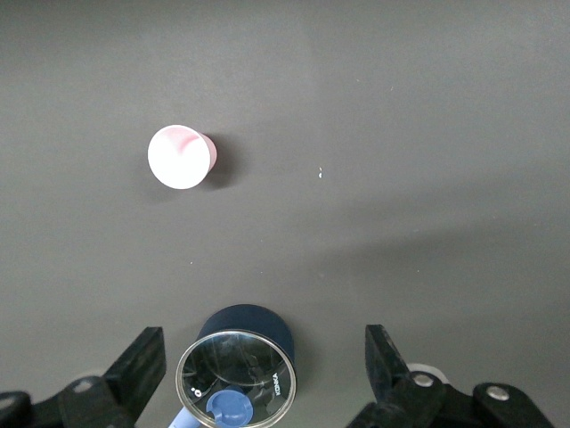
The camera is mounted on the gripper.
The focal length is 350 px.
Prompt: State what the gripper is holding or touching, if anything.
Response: The gripper's open jaws don't appear to be holding or touching anything.

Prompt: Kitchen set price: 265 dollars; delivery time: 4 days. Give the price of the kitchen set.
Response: 265 dollars

Prompt: From where this photo was taken, how far away is the cup seen at <179, 157>? In inches, please. Number only.
Response: 19.0

Prompt: What depth would a depth sensor at the camera report for point <231, 53>? In inches, please. Number only.
Response: 18.0

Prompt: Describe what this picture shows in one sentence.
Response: A small pale pink cup and a dark blue pot-like container with a clear lid sit on a plain grey surface, with two black gripper jaws at the bottom edge.

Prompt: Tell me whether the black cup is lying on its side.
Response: The cup is pale pink, not black.

Prompt: How far from the camera would you say point <28, 27> is? In inches, please. Number only.
Response: 18.0

Prompt: Quick one: depth of point <403, 111>? In inches, please. Number only.
Response: 18.4

